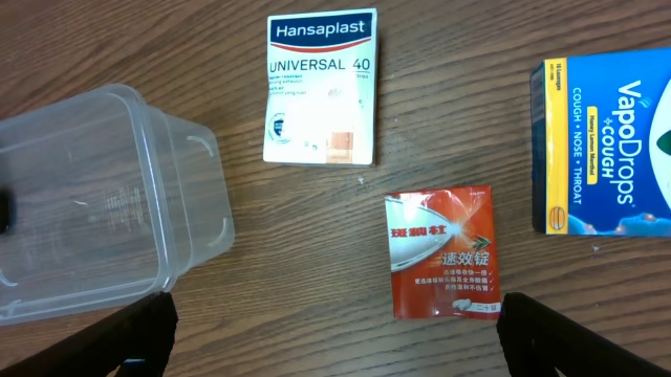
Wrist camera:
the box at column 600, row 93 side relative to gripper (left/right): right
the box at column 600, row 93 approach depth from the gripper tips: 0.140 m
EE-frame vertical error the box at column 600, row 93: 0.038 m up
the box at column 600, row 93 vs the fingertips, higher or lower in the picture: higher
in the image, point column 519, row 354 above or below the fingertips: below
